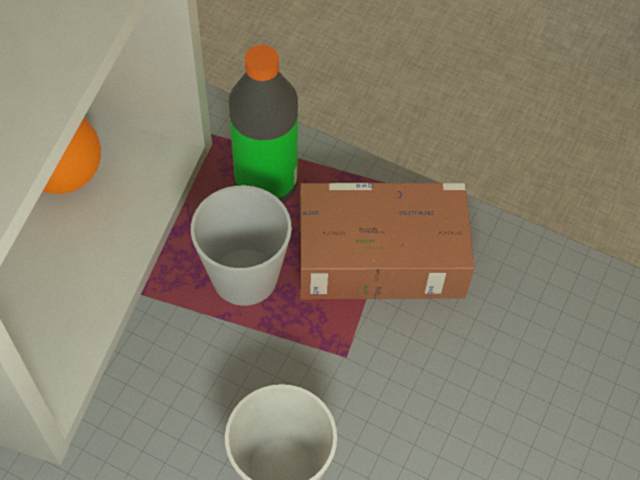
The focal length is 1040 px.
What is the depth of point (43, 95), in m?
0.74
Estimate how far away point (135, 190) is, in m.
1.05
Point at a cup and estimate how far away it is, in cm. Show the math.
Pixel: (242, 242)
Edges: (222, 189), (271, 292)
Size in the image = sqrt((271 - 222)^2 + (292 - 189)^2) = 114 px
Real size: about 11.1 cm
Depth = focal length * real size / size in the image = 1040 * 11.1 / 114 = 101.3 cm
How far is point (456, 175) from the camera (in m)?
2.06
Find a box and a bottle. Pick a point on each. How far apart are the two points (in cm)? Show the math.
Box: pixel (384, 241), depth: about 97.3 cm
Bottle: pixel (264, 126), depth: about 94.5 cm
Difference across the image: about 15.2 cm
Depth difference = 97.3 - 94.5 = 2.8 cm
Distance = sqrt(difference across the image^2 + depth difference^2) = sqrt(15.2^2 + 2.8^2) = 15.5 cm
